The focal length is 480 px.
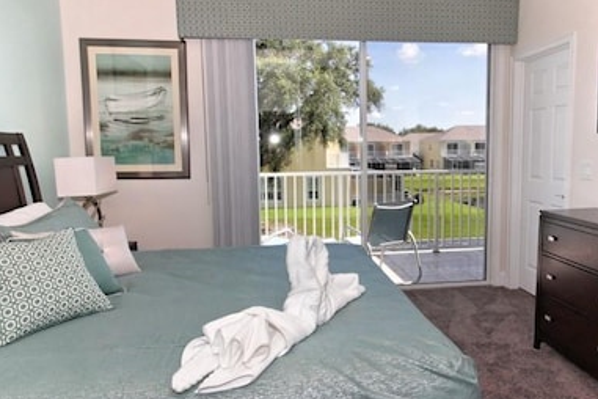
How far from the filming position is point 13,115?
3142 mm

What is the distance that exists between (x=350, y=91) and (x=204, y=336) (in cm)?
317

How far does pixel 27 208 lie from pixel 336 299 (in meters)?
1.86

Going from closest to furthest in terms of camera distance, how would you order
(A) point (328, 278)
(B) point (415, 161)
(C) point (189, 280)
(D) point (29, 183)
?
1. (A) point (328, 278)
2. (C) point (189, 280)
3. (D) point (29, 183)
4. (B) point (415, 161)

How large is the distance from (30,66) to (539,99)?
12.4 feet

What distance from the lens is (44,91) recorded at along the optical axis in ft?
11.6

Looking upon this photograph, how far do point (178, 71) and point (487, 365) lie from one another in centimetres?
312

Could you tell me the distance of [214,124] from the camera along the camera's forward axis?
3.95 meters

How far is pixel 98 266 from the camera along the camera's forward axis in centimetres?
212

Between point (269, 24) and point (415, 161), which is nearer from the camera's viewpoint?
point (269, 24)

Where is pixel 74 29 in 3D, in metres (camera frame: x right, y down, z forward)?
(-1.75, -1.33, 3.88)

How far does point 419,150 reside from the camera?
196 inches

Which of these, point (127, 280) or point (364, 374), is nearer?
point (364, 374)

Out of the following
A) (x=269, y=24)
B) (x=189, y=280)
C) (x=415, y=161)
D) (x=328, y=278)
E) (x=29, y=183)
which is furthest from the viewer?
(x=415, y=161)

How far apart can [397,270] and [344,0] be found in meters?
2.67

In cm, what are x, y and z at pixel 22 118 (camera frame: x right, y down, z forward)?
(-179, -53, 325)

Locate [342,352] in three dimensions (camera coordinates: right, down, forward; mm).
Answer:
(134, 458, 1437)

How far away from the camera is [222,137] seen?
13.0 ft

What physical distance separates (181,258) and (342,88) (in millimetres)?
2239

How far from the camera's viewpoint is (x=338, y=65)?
167 inches

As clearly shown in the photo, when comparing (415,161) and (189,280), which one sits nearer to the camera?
(189,280)

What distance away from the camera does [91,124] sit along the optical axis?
3965 millimetres

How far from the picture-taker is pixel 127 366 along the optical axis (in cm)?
140
